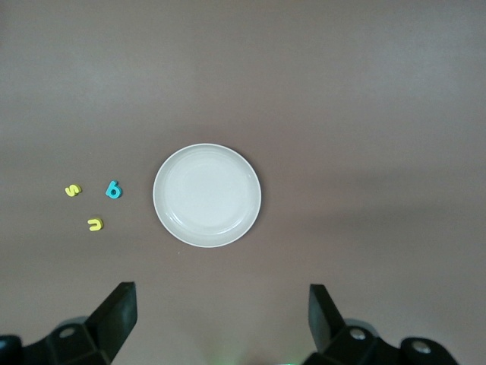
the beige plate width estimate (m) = 0.20
